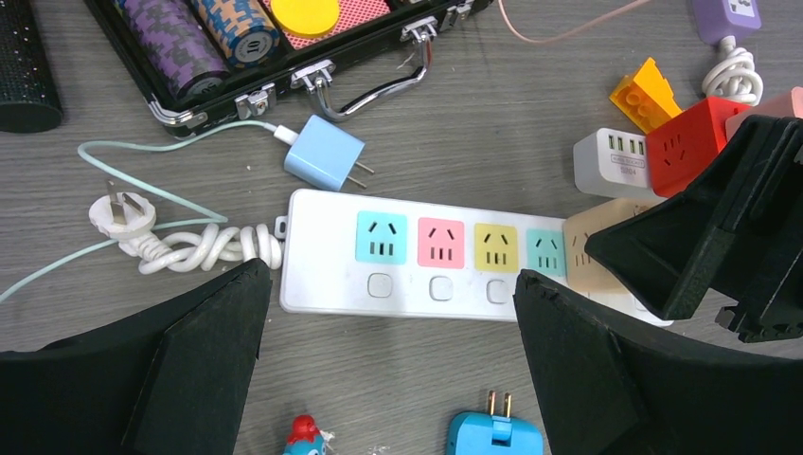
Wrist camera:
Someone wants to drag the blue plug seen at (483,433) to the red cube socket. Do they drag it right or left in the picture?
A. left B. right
B
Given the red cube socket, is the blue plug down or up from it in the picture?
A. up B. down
B
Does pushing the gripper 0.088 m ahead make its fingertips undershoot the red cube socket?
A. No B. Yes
B
